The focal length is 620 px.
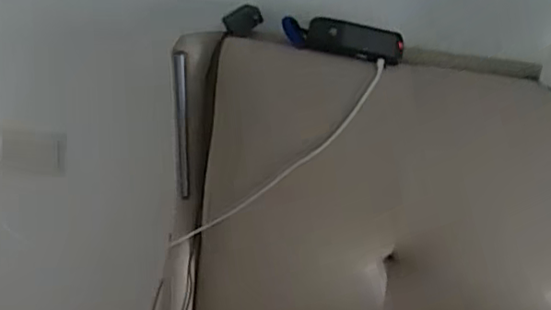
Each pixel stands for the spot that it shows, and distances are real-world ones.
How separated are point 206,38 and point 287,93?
0.170 metres

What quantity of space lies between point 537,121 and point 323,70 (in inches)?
13.51

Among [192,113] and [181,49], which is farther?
[192,113]

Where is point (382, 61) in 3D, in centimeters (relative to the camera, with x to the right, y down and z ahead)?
(17.0, -14.8, 98.7)

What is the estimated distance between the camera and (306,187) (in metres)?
0.874

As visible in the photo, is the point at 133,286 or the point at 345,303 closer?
the point at 345,303

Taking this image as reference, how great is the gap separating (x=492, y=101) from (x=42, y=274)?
0.996m

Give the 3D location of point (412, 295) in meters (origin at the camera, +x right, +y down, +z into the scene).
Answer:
(0.221, 0.227, 1.013)

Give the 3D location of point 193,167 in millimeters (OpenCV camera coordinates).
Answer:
(-159, 24, 1195)

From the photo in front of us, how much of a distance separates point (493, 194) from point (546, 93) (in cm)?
18.0

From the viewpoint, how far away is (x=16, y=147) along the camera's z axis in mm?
1098

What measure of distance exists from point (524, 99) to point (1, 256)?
109.1 cm

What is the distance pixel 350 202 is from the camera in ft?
2.830

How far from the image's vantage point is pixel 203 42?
3.235 feet

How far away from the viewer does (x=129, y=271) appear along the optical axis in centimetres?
141.4

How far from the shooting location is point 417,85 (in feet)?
3.220

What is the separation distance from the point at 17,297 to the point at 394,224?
0.906m

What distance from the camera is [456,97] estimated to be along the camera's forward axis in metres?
0.982

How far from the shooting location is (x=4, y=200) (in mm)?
1229

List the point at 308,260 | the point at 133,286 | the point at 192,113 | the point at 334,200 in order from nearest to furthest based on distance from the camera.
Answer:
1. the point at 334,200
2. the point at 308,260
3. the point at 192,113
4. the point at 133,286

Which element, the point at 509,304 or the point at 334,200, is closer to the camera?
the point at 334,200

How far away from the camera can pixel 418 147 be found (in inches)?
37.90

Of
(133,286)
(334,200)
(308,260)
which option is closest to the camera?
(334,200)
